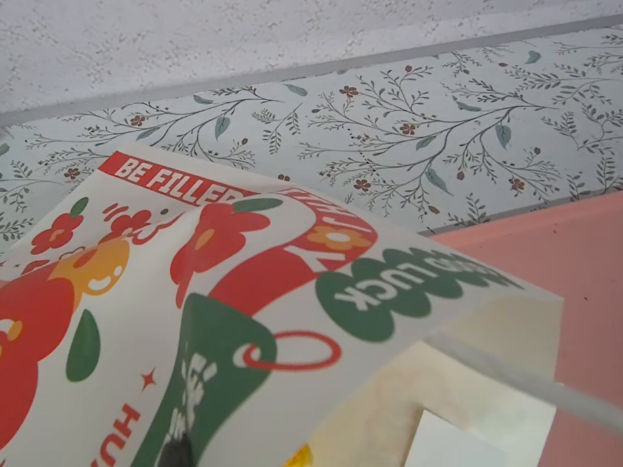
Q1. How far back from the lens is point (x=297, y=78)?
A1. About 52.2 cm.

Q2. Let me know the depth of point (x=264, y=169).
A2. About 44.3 cm.

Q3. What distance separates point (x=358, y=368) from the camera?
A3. About 8.7 cm.

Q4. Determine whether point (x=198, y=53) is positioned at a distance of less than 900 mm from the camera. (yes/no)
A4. Yes.

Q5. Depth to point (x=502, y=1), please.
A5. About 60.9 cm.

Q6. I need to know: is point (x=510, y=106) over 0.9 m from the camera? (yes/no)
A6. No.

